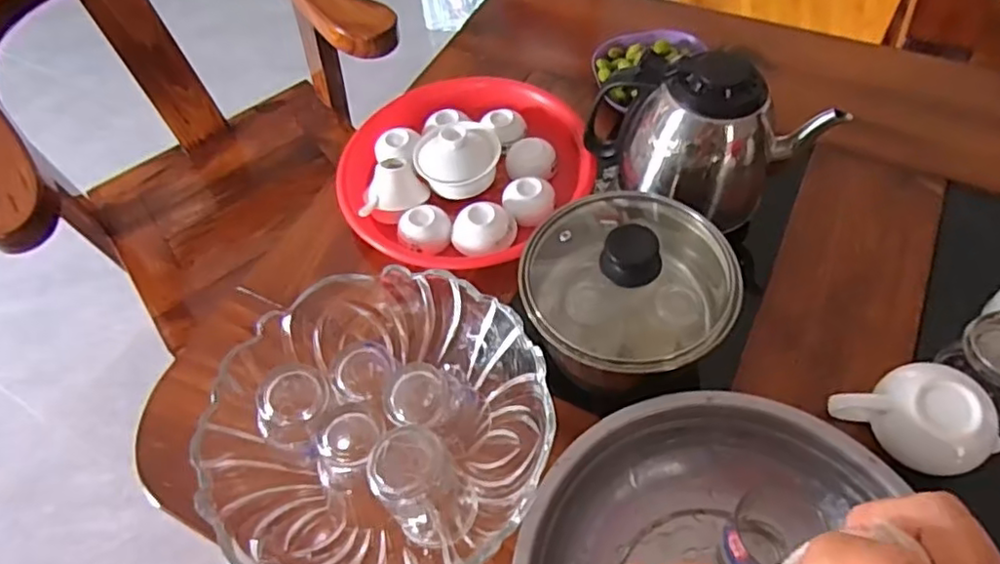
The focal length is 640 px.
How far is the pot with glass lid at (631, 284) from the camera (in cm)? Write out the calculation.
Edges: (518, 292), (744, 292)
Physical size ≈ 18.1 cm
Size in the image = 744 - 518 = 226 px
Distance = focal length · physical size / size in the image = 640 · 18.1 / 226 = 51.3 cm
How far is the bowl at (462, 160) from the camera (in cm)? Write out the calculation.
Edges: (413, 159), (500, 159)
Physical size ≈ 8.7 cm
Size in the image = 500 - 413 = 87 px
Distance = focal length · physical size / size in the image = 640 · 8.7 / 87 = 64.0 cm
